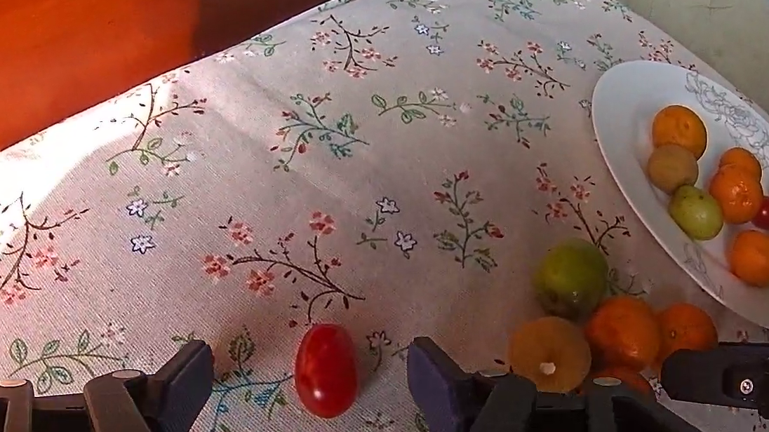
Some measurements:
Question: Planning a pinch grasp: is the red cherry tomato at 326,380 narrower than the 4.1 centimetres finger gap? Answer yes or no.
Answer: Yes.

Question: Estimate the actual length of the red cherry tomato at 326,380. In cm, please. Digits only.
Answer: 3.0

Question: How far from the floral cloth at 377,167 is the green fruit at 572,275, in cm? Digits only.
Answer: 9.7

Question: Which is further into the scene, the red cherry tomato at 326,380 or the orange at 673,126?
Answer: orange

